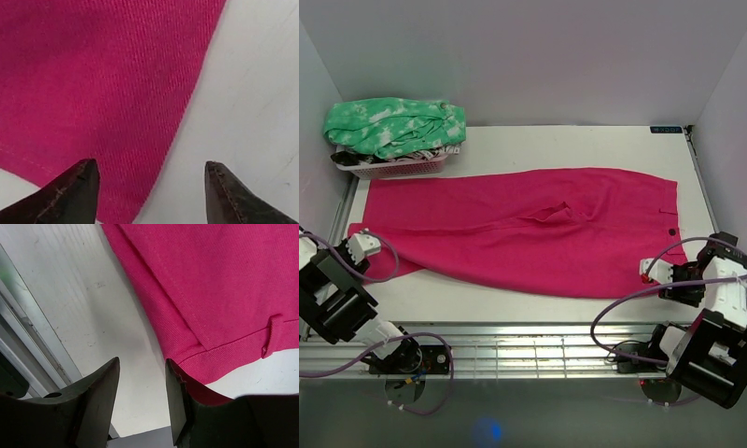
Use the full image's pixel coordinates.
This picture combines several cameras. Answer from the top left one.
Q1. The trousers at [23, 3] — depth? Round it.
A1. 7 in or so.

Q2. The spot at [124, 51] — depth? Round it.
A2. 7 in or so.

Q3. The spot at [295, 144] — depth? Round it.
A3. 8 in or so.

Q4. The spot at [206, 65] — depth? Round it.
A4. 7 in or so.

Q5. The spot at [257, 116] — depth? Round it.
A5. 7 in or so.

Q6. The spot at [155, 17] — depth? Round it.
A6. 7 in or so.

